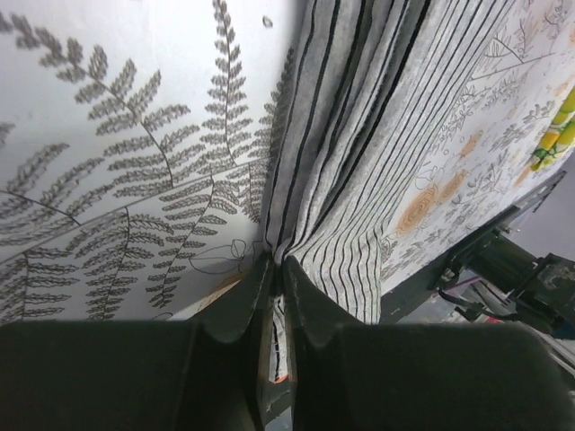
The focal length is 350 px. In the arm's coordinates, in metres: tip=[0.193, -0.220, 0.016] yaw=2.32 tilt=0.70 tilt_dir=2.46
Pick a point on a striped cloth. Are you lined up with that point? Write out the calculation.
Striped cloth: pixel (384, 66)
Going straight down, the gripper lands at: (271, 255)
Offset right in the image ≈ 0.039 m
Offset up in the image ≈ 0.074 m
Image right, in the arm's axes = (cos(yaw), sin(yaw)) = (cos(2.32), sin(2.32)) = (-0.681, 0.732)
Image up, in the arm's axes = (-sin(yaw), cos(yaw)) = (-0.732, -0.681)
Move = offset right × image right + offset up × image up = 0.039 × (-0.681, 0.732) + 0.074 × (-0.732, -0.681) = (-0.081, -0.022) m
Goal = tip + move = (0.193, -0.220) + (-0.081, -0.022) = (0.112, -0.242) m
Distance to move = √((-0.081)² + (-0.022)²) = 0.084 m
Lined up (within 0.02 m)? 0.084 ≥ 0.02, so no
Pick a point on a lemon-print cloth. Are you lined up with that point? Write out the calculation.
Lemon-print cloth: pixel (558, 139)
Going straight down, the gripper lands at: (271, 255)
Offset right in the image ≈ 0.348 m
Offset up in the image ≈ -0.072 m (measured in the arm's xy plane; from this camera angle, the point appears above the landing spot)
Image right, in the arm's axes = (cos(yaw), sin(yaw)) = (cos(2.32), sin(2.32)) = (-0.681, 0.732)
Image up, in the arm's axes = (-sin(yaw), cos(yaw)) = (-0.732, -0.681)
Move = offset right × image right + offset up × image up = 0.348 × (-0.681, 0.732) + (-0.072) × (-0.732, -0.681) = (-0.184, 0.304) m
Goal = tip + move = (0.193, -0.220) + (-0.184, 0.304) = (0.009, 0.084) m
Distance to move = √((-0.184)² + 0.304²) = 0.355 m
Lined up (within 0.02 m)? 0.355 ≥ 0.02, so no
